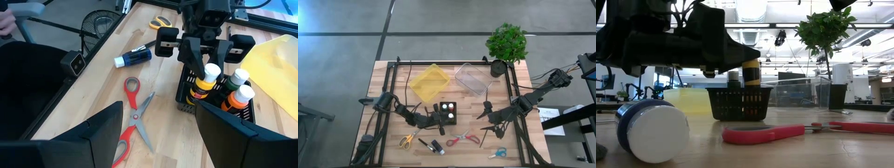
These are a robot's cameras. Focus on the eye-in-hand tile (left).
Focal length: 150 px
Looking at the image, does the red-handled scissors at (131, 118) sit to the right of the end effector? Reply YES or NO. -> NO
How far ahead along the tool axis is the red-handled scissors at (131, 118) from the TCP (inches)? Number only. -> 6.9
To aim at the red-handled scissors at (131, 118), must I shift up or down in what my camera sees? -> down
